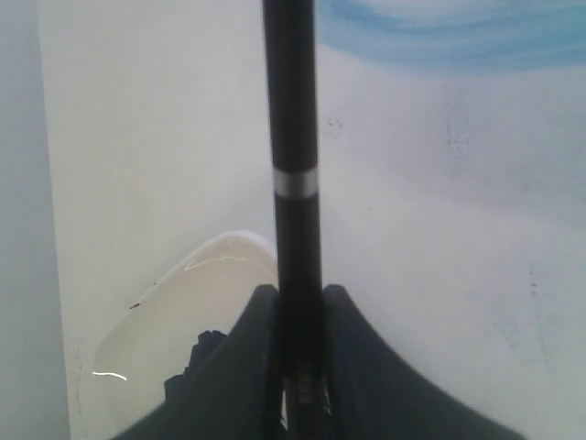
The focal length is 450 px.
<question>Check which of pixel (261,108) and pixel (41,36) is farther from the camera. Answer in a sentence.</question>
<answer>The more distant is pixel (41,36).</answer>
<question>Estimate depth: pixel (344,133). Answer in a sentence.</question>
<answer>Pixel (344,133) sits about 173 mm away.</answer>
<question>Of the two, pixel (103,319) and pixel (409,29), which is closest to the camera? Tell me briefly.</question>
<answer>Pixel (409,29), I think.</answer>
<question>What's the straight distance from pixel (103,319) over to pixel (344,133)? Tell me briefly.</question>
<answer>Looks like 276 mm.</answer>
